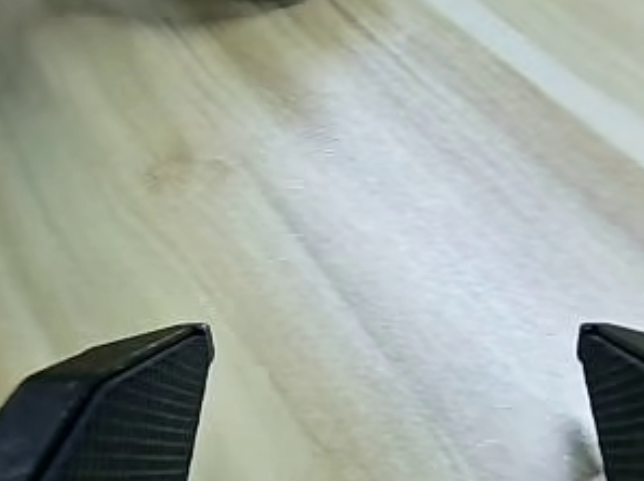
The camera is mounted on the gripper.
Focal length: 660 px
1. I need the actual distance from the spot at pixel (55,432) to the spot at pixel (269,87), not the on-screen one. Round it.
0.13 m
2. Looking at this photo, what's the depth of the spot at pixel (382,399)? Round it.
0.12 m
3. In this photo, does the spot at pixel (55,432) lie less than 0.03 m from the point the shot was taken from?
no
